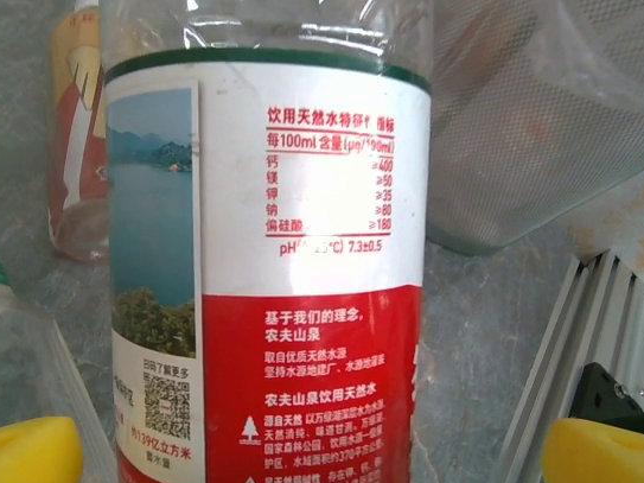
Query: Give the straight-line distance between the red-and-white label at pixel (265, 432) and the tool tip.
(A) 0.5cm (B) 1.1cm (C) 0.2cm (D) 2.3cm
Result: (D)
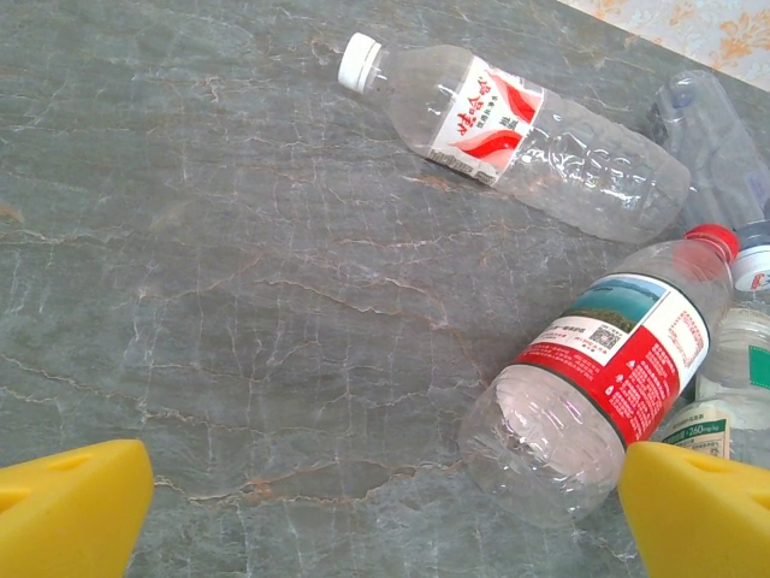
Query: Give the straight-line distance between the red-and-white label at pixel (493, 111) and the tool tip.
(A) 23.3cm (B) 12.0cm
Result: (A)
